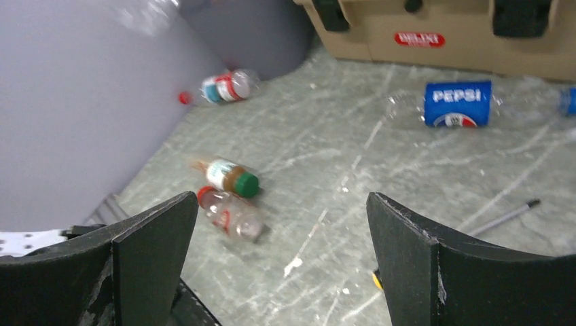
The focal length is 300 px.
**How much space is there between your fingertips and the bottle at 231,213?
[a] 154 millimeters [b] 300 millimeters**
b

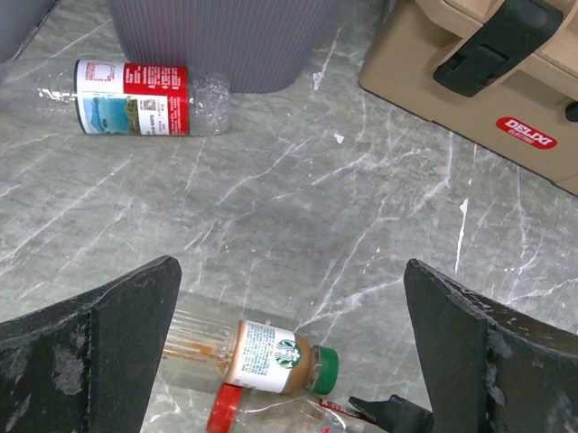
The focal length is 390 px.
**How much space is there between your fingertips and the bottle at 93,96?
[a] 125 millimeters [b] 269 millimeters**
b

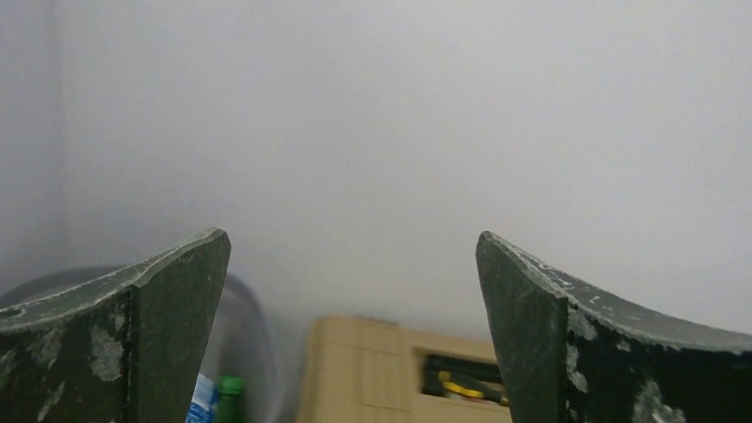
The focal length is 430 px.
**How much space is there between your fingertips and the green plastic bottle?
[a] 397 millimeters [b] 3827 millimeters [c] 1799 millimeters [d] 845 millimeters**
a

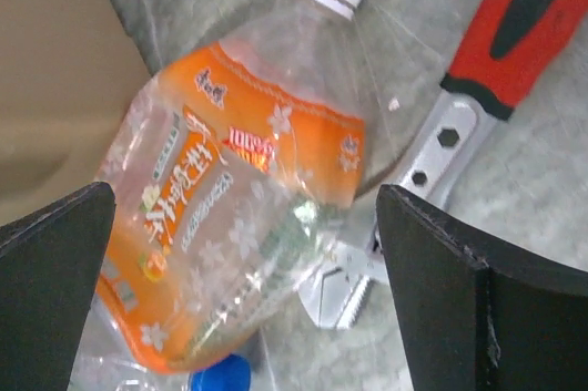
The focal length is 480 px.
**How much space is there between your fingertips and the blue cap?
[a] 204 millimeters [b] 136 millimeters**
b

